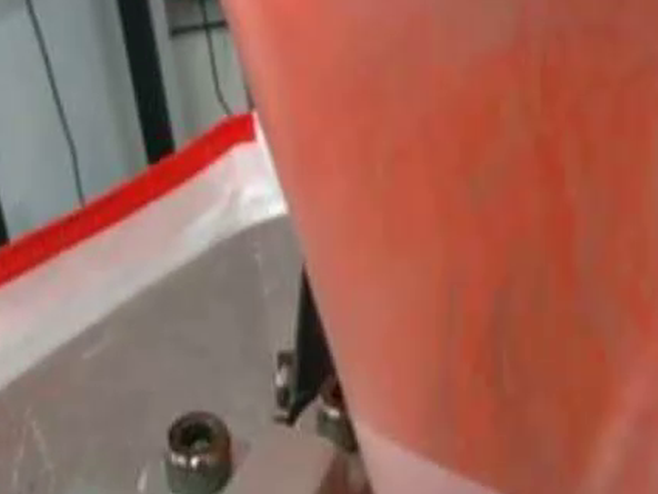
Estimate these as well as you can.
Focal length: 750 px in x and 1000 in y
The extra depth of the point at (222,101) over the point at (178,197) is 150.9 cm.
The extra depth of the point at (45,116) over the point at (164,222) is 80.8 cm.
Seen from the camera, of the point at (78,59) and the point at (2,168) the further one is the point at (78,59).
